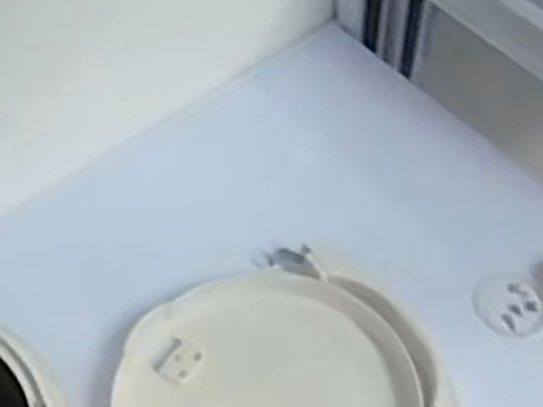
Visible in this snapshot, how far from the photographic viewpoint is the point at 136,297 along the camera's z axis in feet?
2.692

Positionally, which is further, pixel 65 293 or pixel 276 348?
pixel 65 293

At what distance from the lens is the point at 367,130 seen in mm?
809

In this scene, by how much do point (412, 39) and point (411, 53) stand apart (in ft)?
0.069

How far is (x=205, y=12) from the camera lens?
0.862 m

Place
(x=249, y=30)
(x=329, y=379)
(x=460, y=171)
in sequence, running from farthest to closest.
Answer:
(x=249, y=30), (x=460, y=171), (x=329, y=379)

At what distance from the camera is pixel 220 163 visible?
0.829 meters

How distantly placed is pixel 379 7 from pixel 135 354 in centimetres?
43.6

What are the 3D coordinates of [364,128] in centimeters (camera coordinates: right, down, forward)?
(7.8, -6.2, 81.0)

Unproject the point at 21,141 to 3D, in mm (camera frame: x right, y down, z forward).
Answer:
(-212, -52, 822)

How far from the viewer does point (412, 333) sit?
683mm

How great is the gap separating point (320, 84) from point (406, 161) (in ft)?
0.329

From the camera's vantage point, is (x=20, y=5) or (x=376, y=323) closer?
(x=376, y=323)

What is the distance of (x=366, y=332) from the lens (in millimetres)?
706

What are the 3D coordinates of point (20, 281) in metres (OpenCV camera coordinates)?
(-0.207, 0.064, 0.795)

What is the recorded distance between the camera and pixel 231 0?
863 mm

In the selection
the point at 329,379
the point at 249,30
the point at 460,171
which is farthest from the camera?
the point at 249,30

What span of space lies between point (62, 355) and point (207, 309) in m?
0.161

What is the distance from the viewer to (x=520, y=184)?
2.540ft

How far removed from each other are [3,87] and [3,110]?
1.9 cm

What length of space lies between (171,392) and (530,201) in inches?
12.50

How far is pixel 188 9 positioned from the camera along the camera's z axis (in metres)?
0.860

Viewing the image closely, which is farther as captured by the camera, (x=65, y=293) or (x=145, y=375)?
(x=65, y=293)
